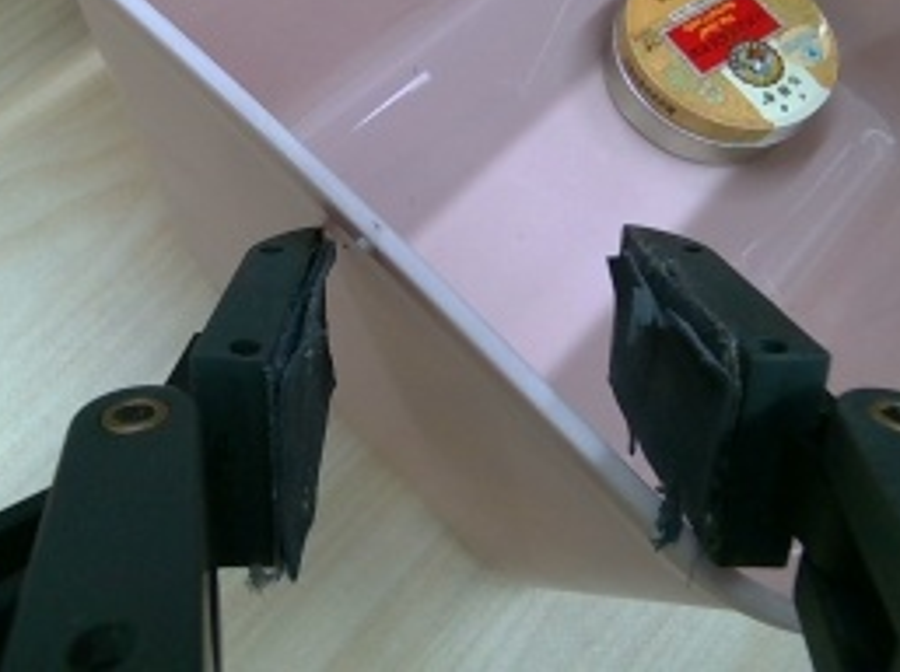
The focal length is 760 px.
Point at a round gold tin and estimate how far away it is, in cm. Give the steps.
Position in the image: (723, 68)
Opposite edges: (620, 10), (815, 107)
Span in pixels = √((815 − 620)² + (107 − 10)²) = 218 px
Physical span ≈ 6.5 cm
Distance from the camera = focal length × physical span ÷ span in pixels = 760 × 6.5 ÷ 218 = 22.7 cm
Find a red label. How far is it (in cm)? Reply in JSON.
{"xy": [737, 22], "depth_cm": 23.7}
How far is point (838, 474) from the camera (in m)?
0.067
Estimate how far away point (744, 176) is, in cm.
24.5
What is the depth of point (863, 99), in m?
0.256
